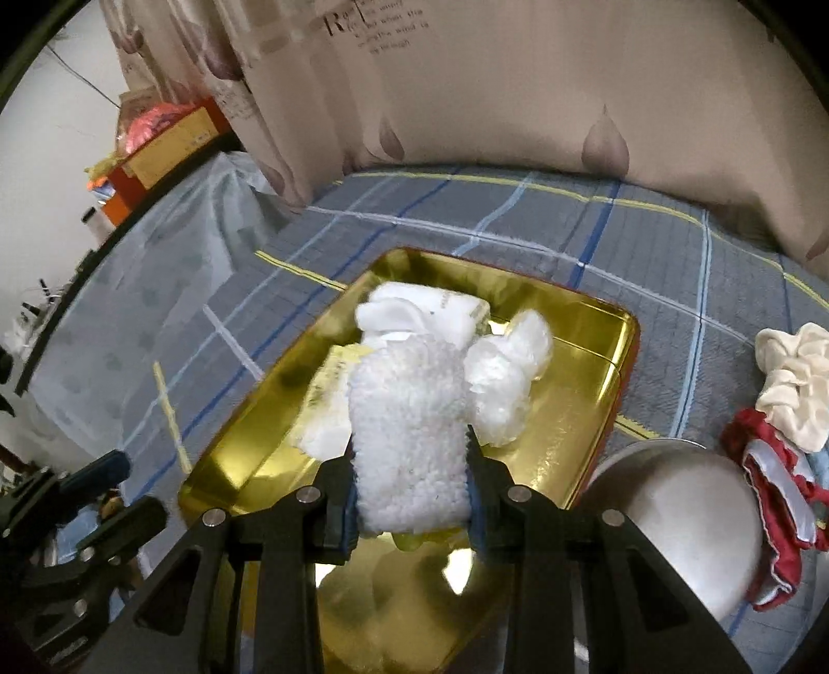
Q1. What gripper opening do I need for the fluffy white cloth @ x=407, y=389 in inches?
A1. Roughly 1.4 in.

Q2. From the gold tray @ x=392, y=612, how far is the fluffy white cloth @ x=407, y=389 in inches?
A2. It's about 4.9 in.

Q3. How far does the gold tray lie from the point of view of this shot in inches?
A3. Roughly 4.9 in from the viewpoint.

Q4. What distance separates the fluffy white cloth @ x=407, y=389 from the camera in inches?
A4. I'd estimate 4.0 in.

